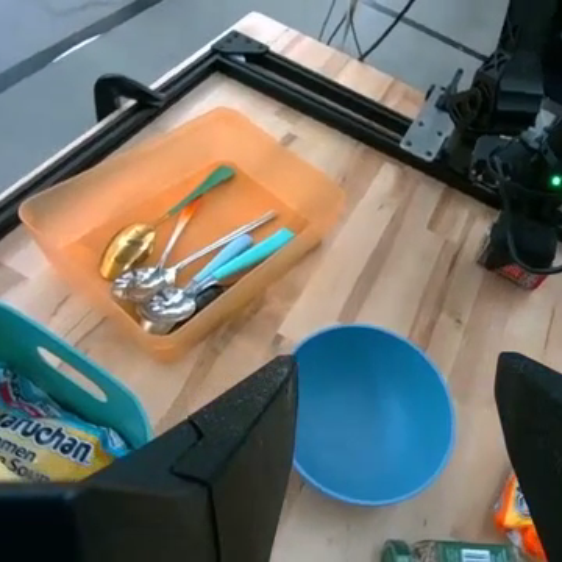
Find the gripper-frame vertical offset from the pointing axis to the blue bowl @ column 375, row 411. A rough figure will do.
Shift 8 inches down.
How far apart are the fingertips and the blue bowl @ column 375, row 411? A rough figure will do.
I'd put it at 14 inches.
